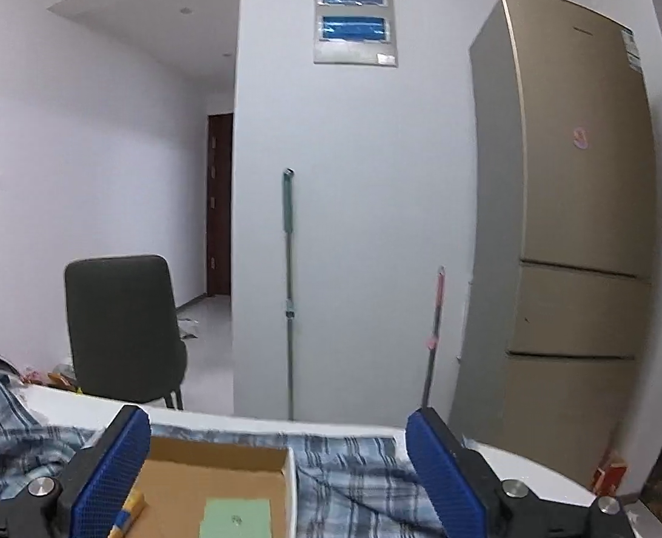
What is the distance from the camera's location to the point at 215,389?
218.3 cm

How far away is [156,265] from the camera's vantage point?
1.04 meters

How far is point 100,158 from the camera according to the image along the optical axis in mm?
2186

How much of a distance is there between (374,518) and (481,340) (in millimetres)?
985

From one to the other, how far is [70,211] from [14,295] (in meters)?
0.69

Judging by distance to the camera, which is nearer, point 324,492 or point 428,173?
point 324,492

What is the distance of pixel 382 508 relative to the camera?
335 millimetres

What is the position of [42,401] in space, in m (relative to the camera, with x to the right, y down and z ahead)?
(-0.480, 0.215, 0.459)

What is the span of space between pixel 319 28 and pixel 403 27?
34.0 centimetres

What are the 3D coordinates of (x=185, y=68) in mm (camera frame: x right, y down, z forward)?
(-1331, -2012, 3083)

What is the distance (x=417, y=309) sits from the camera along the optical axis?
56.46 inches

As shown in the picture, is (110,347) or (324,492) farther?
(110,347)

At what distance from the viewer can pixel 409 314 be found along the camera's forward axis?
1.44 metres

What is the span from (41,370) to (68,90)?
1.78 meters

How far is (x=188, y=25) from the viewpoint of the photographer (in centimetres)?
218.4

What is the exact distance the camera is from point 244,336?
150.3 centimetres

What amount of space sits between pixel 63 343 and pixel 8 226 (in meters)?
0.87

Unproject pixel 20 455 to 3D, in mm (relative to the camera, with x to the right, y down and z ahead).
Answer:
(-354, 210, 278)

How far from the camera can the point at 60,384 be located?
152.4cm

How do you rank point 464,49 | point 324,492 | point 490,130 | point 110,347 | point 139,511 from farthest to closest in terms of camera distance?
point 464,49, point 490,130, point 110,347, point 324,492, point 139,511

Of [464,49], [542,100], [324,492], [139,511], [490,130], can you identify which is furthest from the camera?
[464,49]

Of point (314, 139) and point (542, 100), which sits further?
point (314, 139)

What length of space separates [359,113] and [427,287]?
0.71 m
